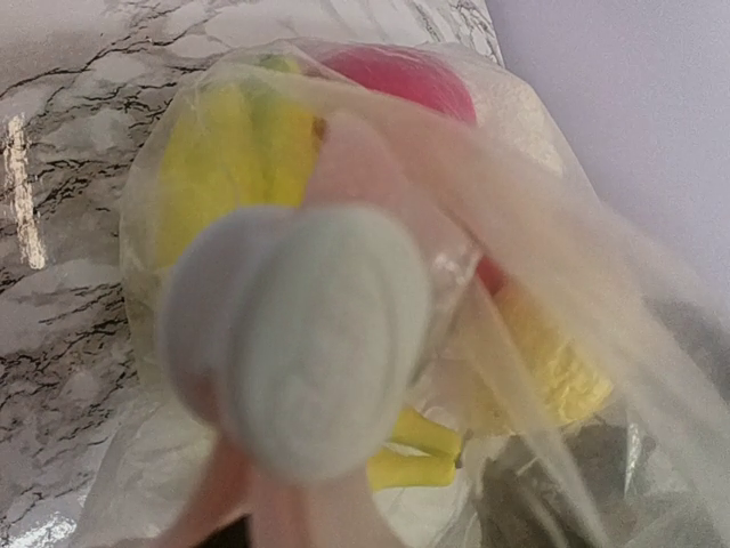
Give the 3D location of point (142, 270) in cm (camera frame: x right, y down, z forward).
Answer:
(-8.0, -0.4, 11.8)

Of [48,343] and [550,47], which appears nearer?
[48,343]

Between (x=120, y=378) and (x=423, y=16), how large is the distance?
0.349 meters

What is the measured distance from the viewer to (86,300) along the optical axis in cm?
10.6

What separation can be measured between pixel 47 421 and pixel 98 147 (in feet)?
0.315

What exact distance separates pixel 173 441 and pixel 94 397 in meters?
0.033

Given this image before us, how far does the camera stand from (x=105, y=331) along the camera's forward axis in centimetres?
11.0

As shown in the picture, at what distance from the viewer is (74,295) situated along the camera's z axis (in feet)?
0.336

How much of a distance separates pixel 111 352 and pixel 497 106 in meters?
0.184

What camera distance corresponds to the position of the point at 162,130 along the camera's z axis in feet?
0.411

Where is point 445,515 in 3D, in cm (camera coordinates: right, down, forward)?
(6.1, 19.2, 27.5)

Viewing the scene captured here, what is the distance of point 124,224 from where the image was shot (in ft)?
0.383

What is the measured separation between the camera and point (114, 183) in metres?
0.114

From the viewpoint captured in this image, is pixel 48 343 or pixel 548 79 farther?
pixel 548 79

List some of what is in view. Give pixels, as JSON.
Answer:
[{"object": "bag", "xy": [548, 227]}]

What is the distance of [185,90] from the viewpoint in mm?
133

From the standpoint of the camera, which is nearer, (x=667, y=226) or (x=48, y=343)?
(x=48, y=343)

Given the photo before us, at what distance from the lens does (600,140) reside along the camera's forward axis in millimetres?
431
